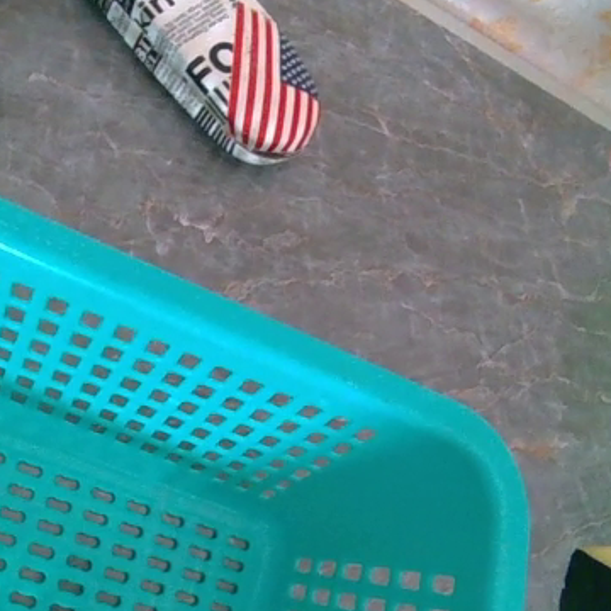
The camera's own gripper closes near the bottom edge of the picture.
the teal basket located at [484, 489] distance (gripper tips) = 13.9 centimetres.
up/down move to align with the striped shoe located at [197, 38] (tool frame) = Up by 6.2 centimetres.
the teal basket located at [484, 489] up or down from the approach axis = Down.
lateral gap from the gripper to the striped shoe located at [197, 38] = Left by 1.6 centimetres.
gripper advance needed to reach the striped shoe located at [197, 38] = 26.8 centimetres.
